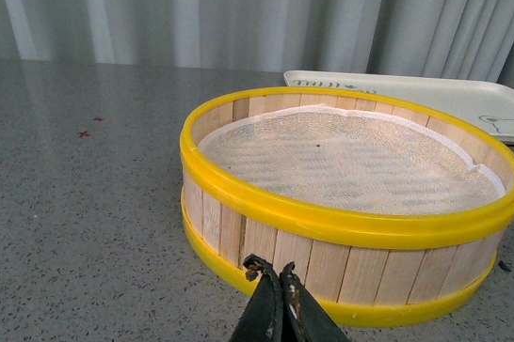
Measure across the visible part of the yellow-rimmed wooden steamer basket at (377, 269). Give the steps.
Real size ≈ 17.9 cm
Edges: (181, 153), (495, 250)
Size in pixels = √((495 - 181)² + (250 - 153)²) = 329 px
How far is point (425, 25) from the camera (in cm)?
64.3
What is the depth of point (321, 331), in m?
0.075
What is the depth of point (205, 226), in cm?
21.6
